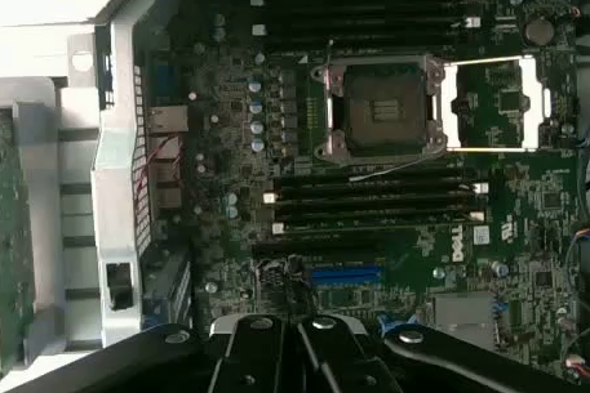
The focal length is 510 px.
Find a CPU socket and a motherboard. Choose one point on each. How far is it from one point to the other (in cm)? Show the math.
CPU socket: at (382, 98), depth ≈ 36.1 cm
Motherboard: at (362, 143), depth ≈ 36.1 cm
Difference in the image plane ≈ 3.5 cm
Depth difference = 36.1 - 36.1 = 0.0 cm
Distance = √(difference in the image plane² + depth difference²) = √(3.5² + 0.0²) = 3.5 cm
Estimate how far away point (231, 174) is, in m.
0.361
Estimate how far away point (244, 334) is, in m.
0.103
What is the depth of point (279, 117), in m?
0.359
